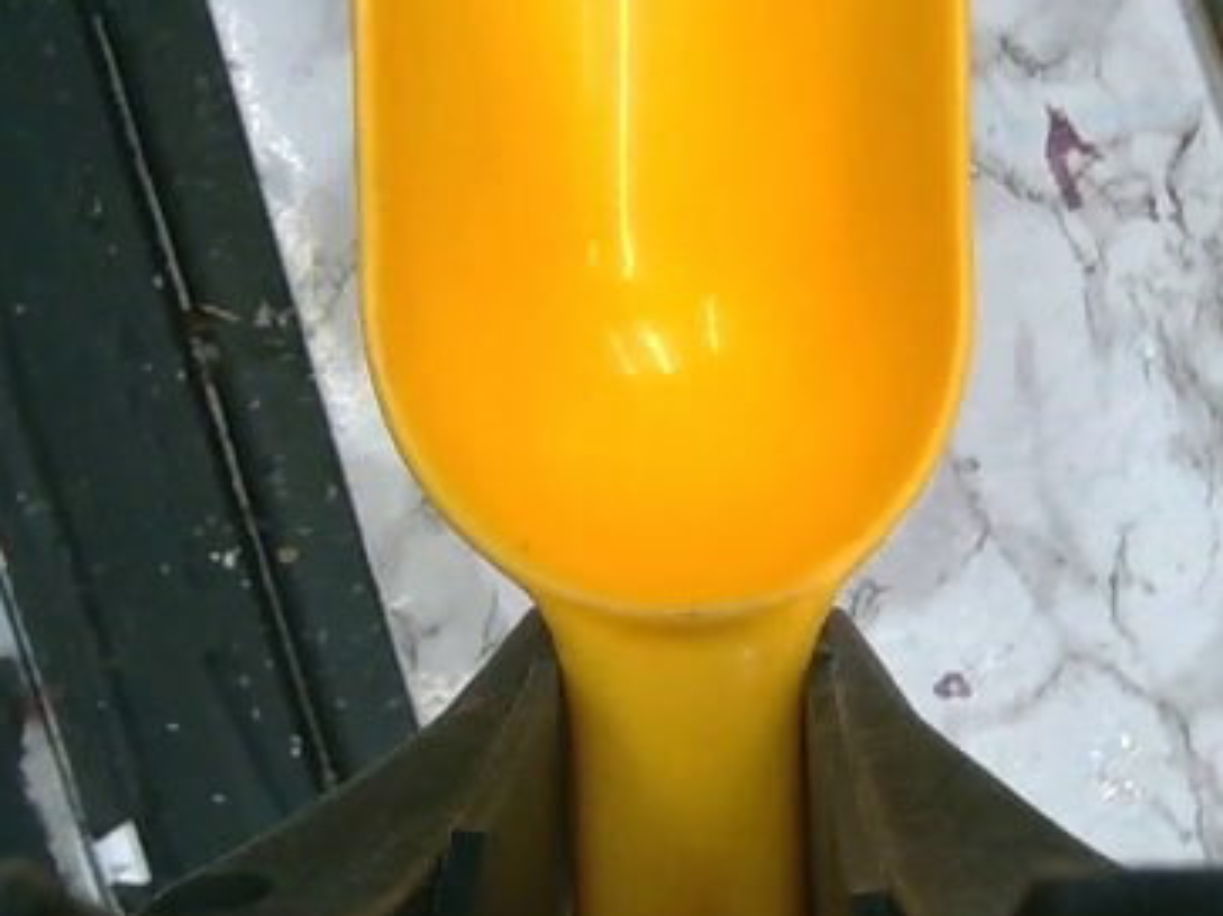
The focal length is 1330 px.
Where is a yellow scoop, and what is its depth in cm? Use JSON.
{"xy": [665, 35], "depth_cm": 13.9}
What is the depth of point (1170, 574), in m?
0.362
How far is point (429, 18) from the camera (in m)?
0.131
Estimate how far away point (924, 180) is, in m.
0.133
